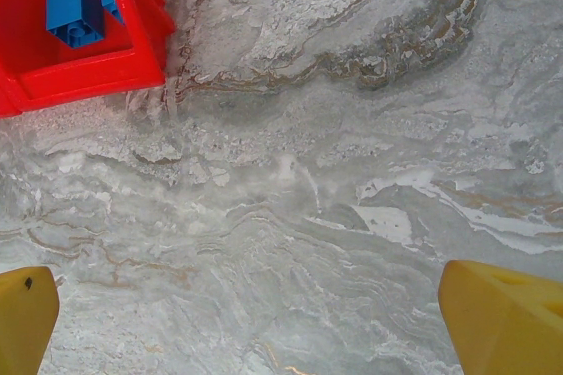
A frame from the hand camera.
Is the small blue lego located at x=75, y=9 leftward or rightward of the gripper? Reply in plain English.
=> Left, I think.
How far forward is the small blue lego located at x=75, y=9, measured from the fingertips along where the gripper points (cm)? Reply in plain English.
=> Around 24.3 centimetres to go.
